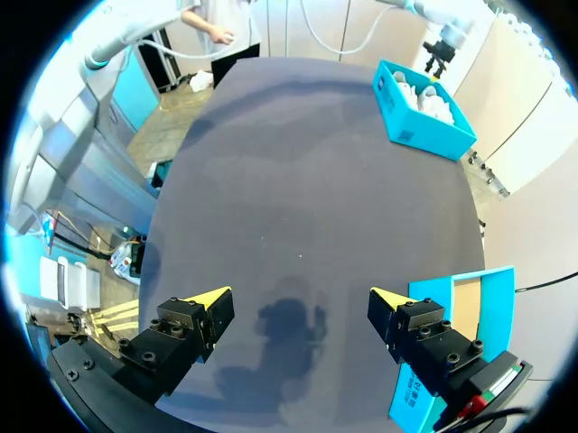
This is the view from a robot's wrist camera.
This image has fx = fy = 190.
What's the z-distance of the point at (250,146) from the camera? 0.470 meters
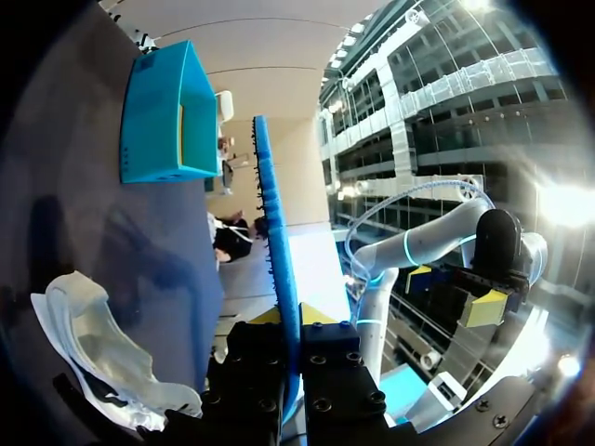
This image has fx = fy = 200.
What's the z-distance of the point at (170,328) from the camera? 0.385 meters
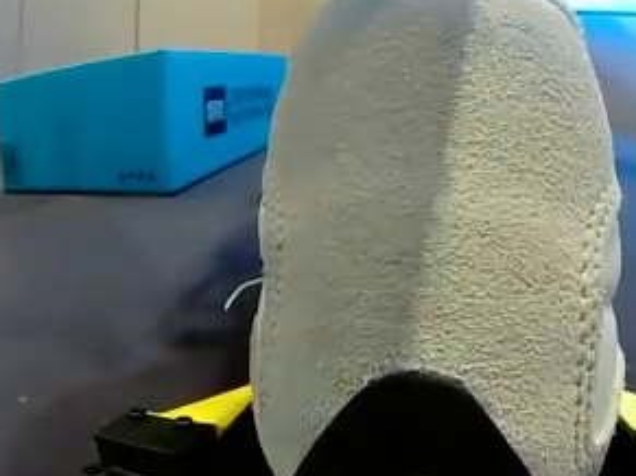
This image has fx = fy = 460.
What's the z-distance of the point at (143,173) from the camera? 0.445 meters
